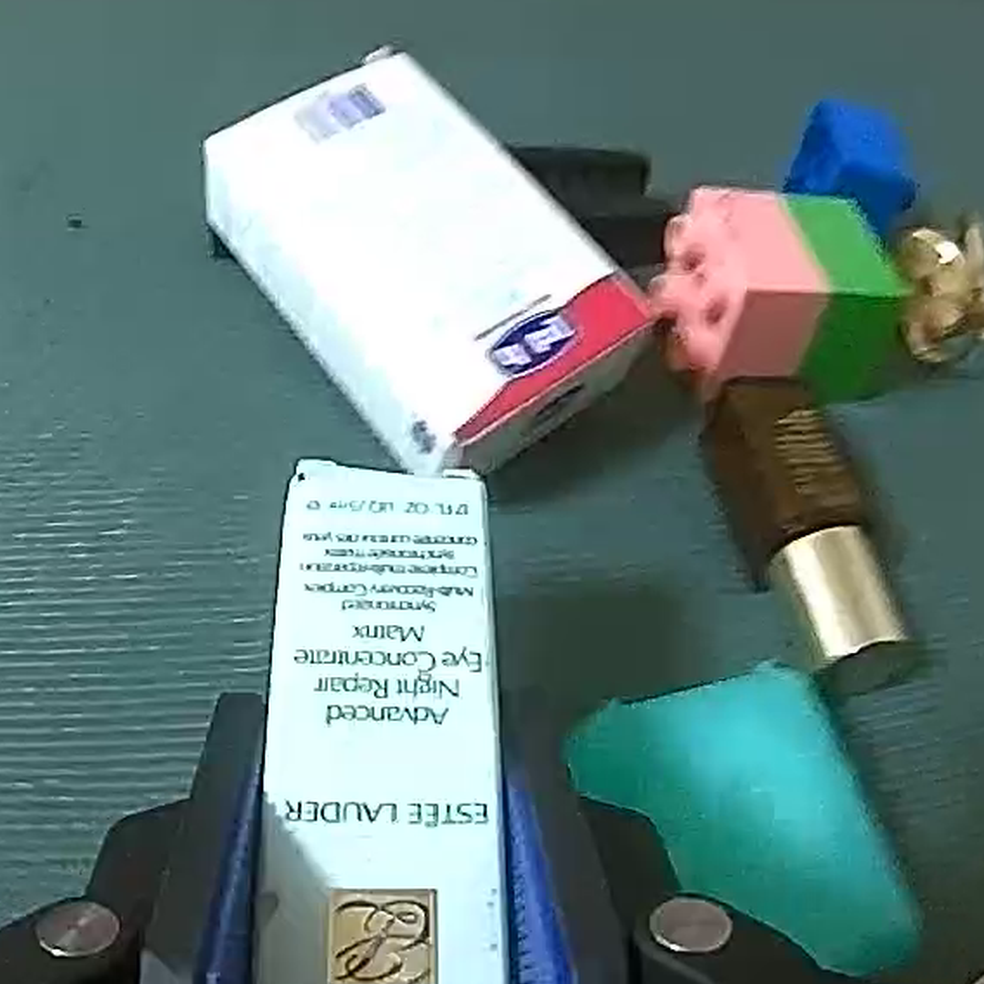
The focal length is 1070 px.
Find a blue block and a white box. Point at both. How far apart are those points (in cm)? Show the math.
Blue block: at (853, 151), depth: about 22.5 cm
White box: at (381, 925), depth: about 9.6 cm
Difference across the image: about 16.1 cm
Depth difference = 22.5 - 9.6 = 12.9 cm
Straight-line distance = sqrt(difference across the image^2 + depth difference^2) = sqrt(16.1^2 + 12.9^2) = 20.6 cm
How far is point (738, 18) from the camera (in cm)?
35.6
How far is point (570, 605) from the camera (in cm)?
17.5
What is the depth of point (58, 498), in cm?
18.2
